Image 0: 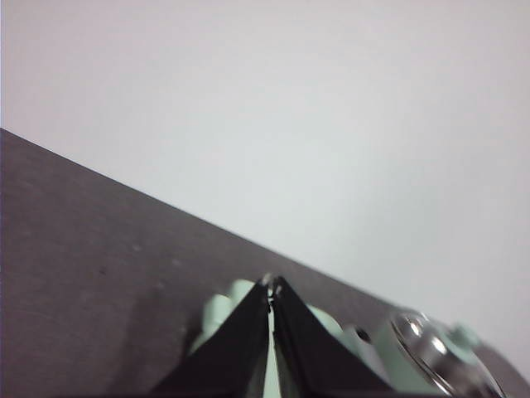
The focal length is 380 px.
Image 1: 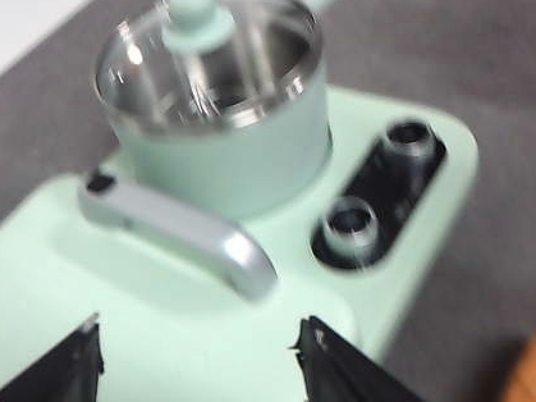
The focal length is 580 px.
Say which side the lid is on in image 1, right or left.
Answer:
left
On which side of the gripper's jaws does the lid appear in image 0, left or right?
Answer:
right
